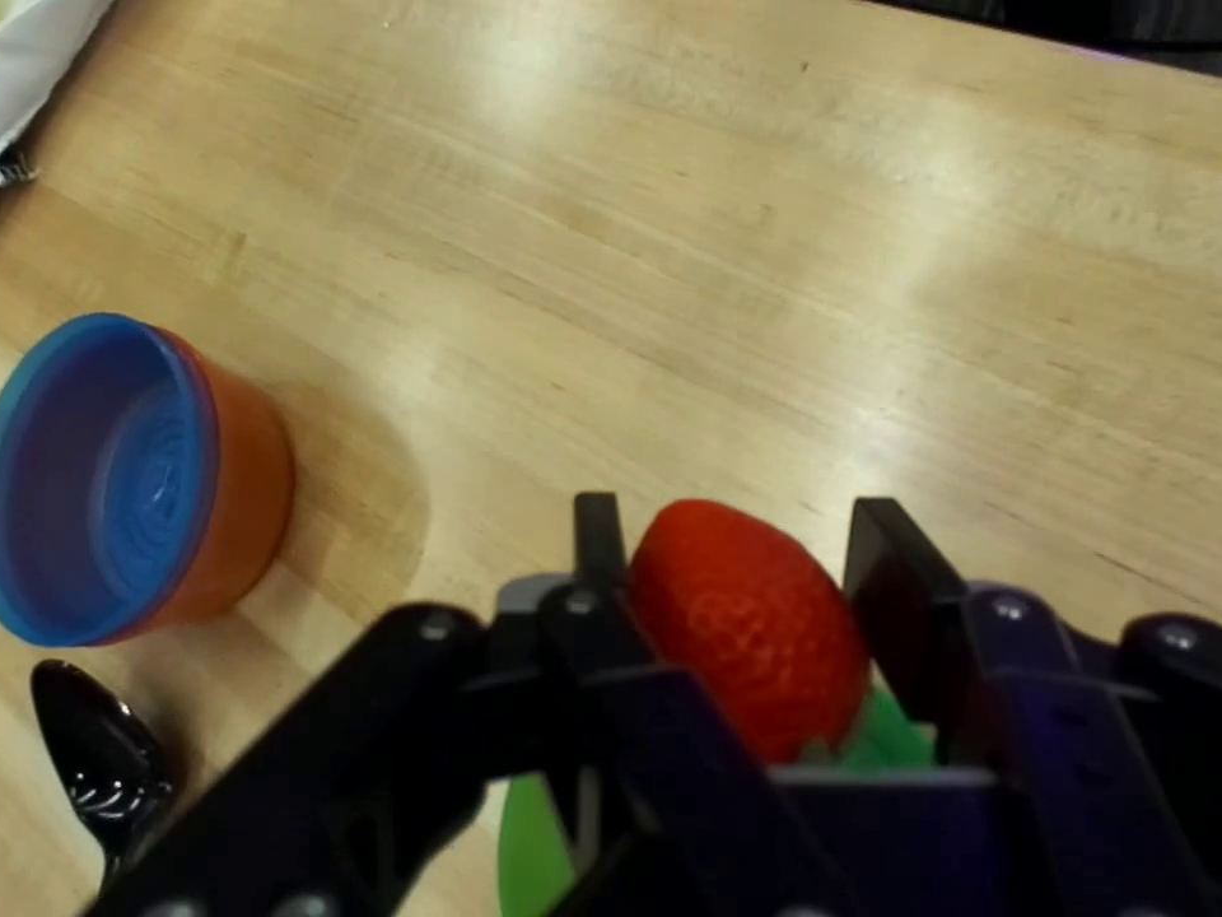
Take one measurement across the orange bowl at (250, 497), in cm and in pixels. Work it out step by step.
True size ≈ 9.3 cm
Edge pixels: (194, 622), (239, 375)
Size in the image = √((239 − 194)² + (622 − 375)²) = 251 px
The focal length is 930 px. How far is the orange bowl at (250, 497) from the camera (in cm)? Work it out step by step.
Distance from the camera = focal length × true size ÷ size in the image = 930 × 9.3 ÷ 251 = 34.5 cm
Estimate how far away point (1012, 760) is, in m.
0.089
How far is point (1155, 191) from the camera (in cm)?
24.4
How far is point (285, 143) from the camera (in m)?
0.399
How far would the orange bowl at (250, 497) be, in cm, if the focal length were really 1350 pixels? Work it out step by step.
Distance from the camera = focal length × true size ÷ size in the image = 1350 × 9.3 ÷ 251 = 50.0 cm
